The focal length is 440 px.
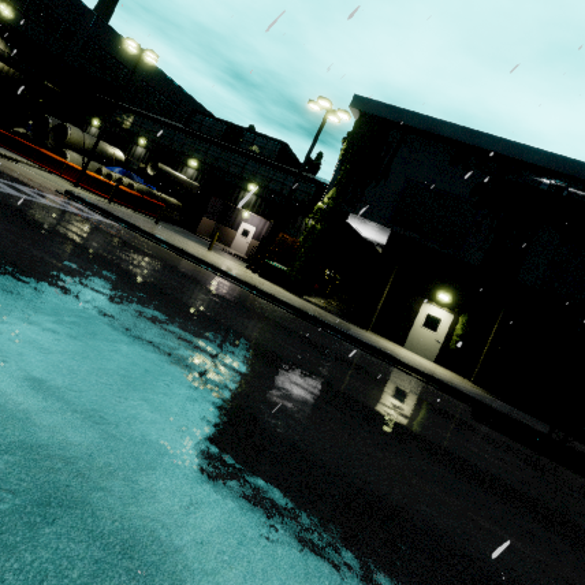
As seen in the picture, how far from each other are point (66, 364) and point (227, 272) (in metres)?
13.6

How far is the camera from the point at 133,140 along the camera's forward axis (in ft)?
128

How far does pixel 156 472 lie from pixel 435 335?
59.0 ft

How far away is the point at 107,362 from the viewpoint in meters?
5.94

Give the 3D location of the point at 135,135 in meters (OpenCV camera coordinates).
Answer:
(-13.99, -14.23, 38.95)

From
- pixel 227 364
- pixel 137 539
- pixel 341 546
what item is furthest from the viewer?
pixel 227 364

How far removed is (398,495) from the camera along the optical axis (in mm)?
5925

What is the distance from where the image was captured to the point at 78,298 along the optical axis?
7.91 m

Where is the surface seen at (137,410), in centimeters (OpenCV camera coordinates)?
(-168, 126, 511)

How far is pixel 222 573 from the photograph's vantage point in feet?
11.3

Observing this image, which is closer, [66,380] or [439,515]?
[66,380]

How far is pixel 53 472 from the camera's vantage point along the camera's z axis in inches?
145

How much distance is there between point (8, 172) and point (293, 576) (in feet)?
77.3

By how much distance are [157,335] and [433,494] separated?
502 cm

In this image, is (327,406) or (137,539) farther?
(327,406)

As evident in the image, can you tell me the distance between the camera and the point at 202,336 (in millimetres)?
8983

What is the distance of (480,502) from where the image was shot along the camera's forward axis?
6.94 metres

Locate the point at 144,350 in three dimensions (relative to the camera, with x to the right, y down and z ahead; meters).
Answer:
(-2.21, 0.83, 6.91)

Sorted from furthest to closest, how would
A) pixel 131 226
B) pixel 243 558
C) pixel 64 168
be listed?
pixel 64 168
pixel 131 226
pixel 243 558

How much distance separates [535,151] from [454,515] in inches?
686

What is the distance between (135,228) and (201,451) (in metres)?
17.8

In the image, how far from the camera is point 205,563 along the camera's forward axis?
3.46 meters

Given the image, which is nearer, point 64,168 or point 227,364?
point 227,364
